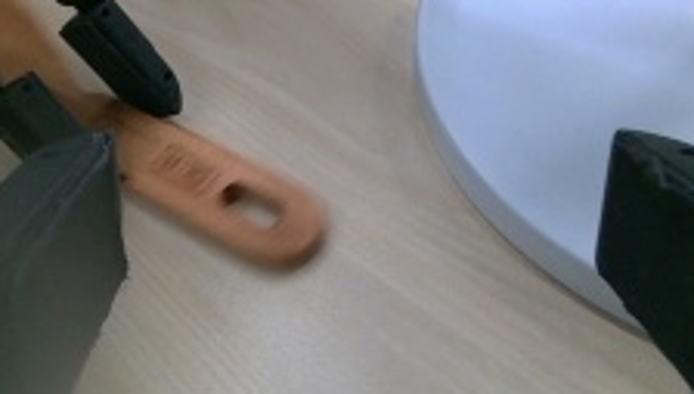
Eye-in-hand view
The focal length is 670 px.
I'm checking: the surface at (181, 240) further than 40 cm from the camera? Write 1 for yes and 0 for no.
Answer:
0
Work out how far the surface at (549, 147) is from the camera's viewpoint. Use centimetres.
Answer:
18.5 cm
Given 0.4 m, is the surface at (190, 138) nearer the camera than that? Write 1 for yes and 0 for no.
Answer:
1
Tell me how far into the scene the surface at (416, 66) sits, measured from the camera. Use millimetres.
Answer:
209 mm
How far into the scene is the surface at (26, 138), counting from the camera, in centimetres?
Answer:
17.6 cm
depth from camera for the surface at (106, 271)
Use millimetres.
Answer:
90 mm
